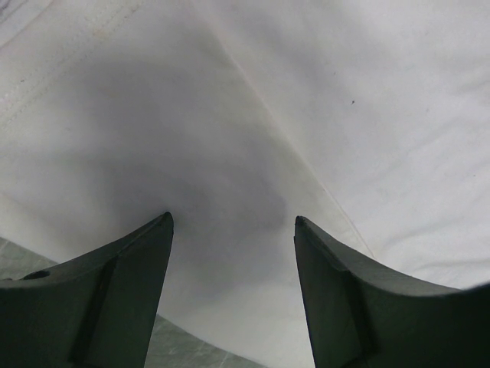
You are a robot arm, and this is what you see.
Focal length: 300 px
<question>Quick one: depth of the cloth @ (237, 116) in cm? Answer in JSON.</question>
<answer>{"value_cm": 14.3}</answer>
